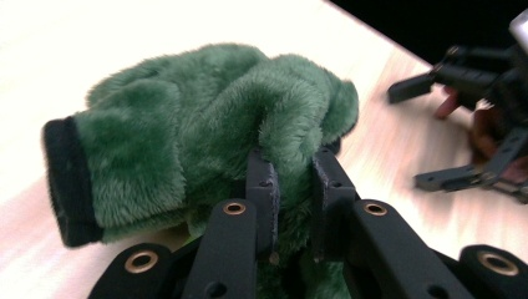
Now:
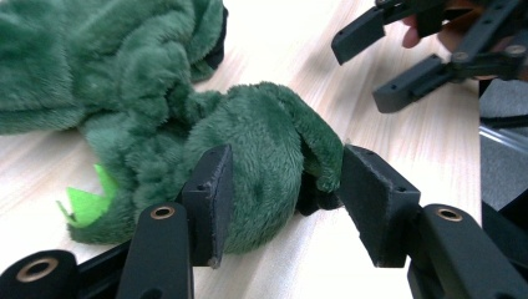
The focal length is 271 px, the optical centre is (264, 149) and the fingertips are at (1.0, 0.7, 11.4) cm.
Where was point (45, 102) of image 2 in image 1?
[155, 212]
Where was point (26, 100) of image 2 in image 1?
[136, 214]
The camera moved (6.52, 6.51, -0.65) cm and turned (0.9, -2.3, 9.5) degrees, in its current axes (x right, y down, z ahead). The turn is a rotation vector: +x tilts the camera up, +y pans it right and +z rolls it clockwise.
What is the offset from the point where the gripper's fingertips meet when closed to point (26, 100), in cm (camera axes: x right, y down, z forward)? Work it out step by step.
In image 1: (136, 214)
Lens distortion: small
With the camera's turn undone = (136, 214) rotated by (-0.9, 2.3, -9.5) degrees = (161, 236)
Disparity in y = 236 − 100 = 136 px
Pixels from centre = 236 − 149 = 87 px
Depth = (focal length × move down − pixels from centre × move ahead) / disparity = (271 × 6.51 − 87 × (-0.65)) / 136 = (1764.21 − (-56.55)) / 136 = 1820.76 / 136 = 13.4 cm
Right of the camera ≈ -11.9 cm
Down from the camera ≈ -2.5 cm
Offset = (right, down, depth) − fingertips = (-11.9, -2.5, 13.4) − (1.0, 0.7, 11.4) = (-12.9, -3.2, 2.0) cm
Between the fingers? no
